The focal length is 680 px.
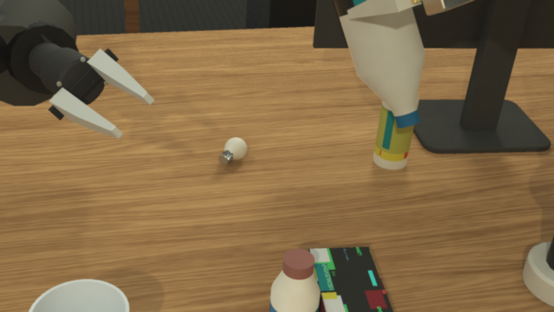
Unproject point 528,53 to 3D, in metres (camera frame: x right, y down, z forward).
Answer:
(0.539, -0.220, 1.454)

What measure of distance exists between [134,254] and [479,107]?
23.89 inches

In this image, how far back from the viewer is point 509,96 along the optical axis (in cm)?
126.9

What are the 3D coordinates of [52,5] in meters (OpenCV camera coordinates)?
(-0.278, -0.186, 0.840)

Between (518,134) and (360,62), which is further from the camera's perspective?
(518,134)

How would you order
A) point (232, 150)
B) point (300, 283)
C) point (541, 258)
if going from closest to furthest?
point (300, 283)
point (541, 258)
point (232, 150)

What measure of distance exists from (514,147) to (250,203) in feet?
1.487

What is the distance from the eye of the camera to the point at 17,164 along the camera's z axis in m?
0.980

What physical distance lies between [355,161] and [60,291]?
1.755ft

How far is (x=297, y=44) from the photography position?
4.647 ft

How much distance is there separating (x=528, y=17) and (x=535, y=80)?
312 mm

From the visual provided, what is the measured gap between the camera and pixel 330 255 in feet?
2.366

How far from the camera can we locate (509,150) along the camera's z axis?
109.0cm

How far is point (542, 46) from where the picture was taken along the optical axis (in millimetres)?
1089

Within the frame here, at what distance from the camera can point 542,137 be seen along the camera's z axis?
112.4cm

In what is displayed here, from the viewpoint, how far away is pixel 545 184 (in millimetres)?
1022

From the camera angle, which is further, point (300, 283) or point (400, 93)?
point (400, 93)

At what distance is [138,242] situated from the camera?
0.849 metres

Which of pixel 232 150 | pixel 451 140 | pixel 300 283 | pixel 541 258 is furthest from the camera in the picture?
pixel 451 140

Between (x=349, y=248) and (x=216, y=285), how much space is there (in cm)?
16.9

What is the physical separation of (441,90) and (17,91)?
0.780 m

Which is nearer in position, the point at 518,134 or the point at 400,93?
the point at 400,93

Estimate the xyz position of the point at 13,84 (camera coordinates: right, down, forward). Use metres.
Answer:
(-0.309, -0.084, 0.796)
